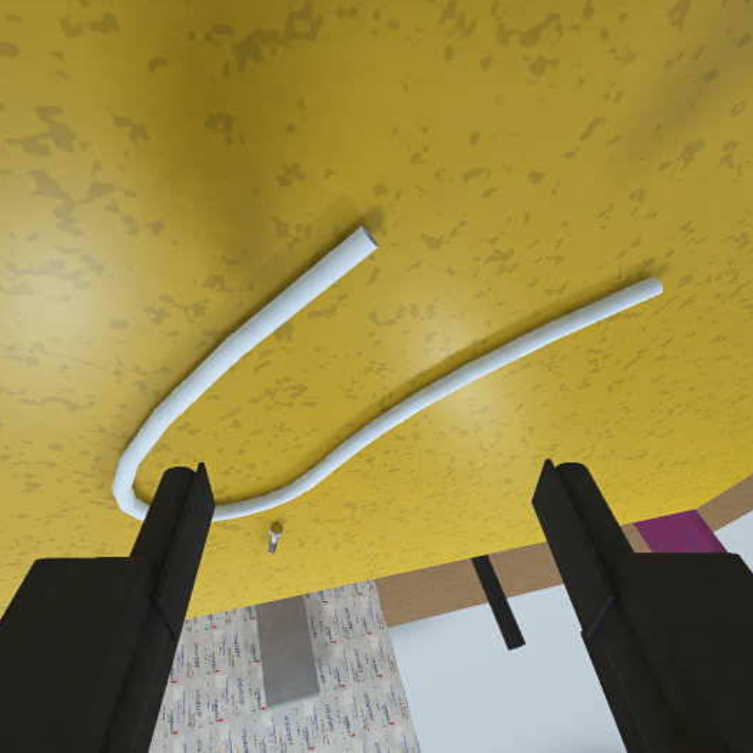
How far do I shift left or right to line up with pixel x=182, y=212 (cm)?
left 4.2 cm

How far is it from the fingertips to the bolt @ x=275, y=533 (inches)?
approximately 5.4 in

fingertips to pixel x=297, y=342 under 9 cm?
yes

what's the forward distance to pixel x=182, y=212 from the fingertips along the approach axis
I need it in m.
approximately 0.028 m

